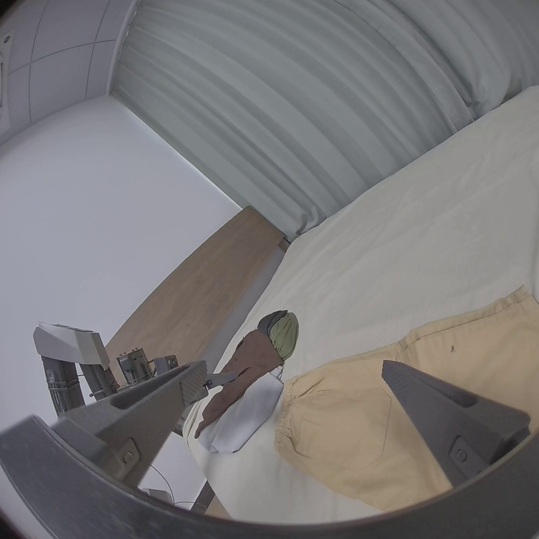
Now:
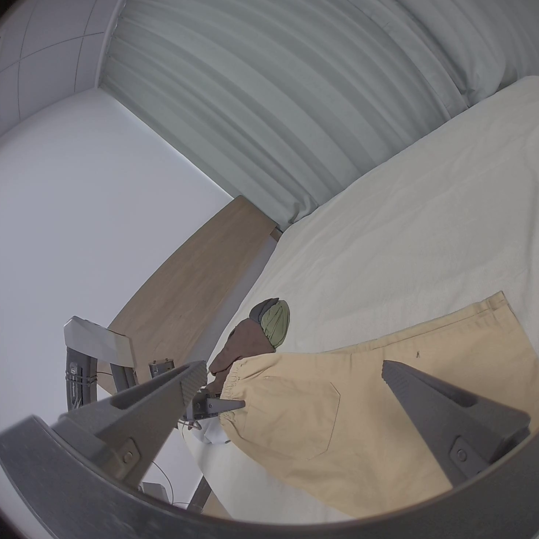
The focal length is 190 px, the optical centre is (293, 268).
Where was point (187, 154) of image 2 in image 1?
[197, 164]
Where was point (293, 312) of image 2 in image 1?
[302, 325]
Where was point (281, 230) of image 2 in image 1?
[289, 241]
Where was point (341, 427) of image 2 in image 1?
[351, 439]
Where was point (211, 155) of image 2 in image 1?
[220, 165]
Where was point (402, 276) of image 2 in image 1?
[411, 293]
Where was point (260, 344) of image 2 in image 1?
[268, 356]
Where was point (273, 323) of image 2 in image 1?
[282, 336]
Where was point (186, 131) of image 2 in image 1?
[196, 142]
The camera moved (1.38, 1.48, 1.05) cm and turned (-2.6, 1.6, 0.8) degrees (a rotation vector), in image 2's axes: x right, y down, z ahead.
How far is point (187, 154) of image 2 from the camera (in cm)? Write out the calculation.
Same point in image 1: (197, 164)
Lens distortion: too large to triangulate
Estimated depth ~ 123.0 cm
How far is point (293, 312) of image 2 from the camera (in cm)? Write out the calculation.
Same point in image 1: (302, 325)
Lens distortion: small
Corrected for the turn = (302, 325) rotated by (2.6, -1.6, -0.8) degrees = (297, 316)
Parallax in x = 297 - 293 = 4 px, too small to triangulate
Estimated depth ~ 58.5 cm
